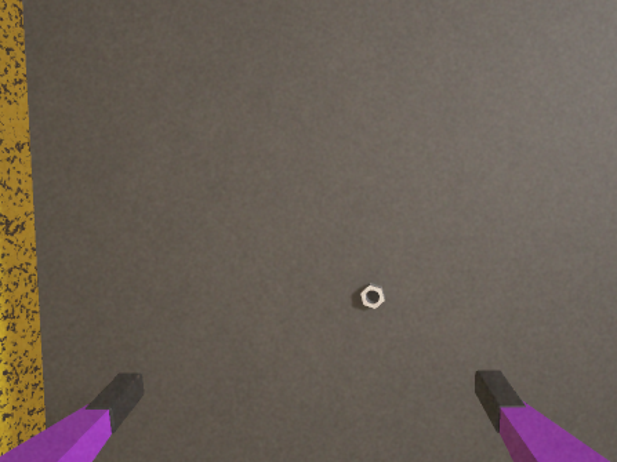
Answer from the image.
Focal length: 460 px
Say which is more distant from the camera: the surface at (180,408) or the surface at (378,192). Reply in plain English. In terms of distance to the camera, between the surface at (180,408) and the surface at (378,192) the larger belongs to the surface at (180,408).
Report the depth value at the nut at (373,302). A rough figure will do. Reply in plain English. The camera is separated from the nut at (373,302) by 14 in.
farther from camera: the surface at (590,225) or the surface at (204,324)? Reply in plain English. Seen from the camera, of the surface at (590,225) and the surface at (204,324) the further one is the surface at (204,324).
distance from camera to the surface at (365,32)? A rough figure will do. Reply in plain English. In camera coordinates, the surface at (365,32) has a depth of 13 in.
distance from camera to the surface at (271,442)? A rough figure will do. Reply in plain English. In this image, the depth of the surface at (271,442) is roughly 15 in.
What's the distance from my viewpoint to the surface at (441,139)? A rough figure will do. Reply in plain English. From the lens, the surface at (441,139) is about 13 in away.
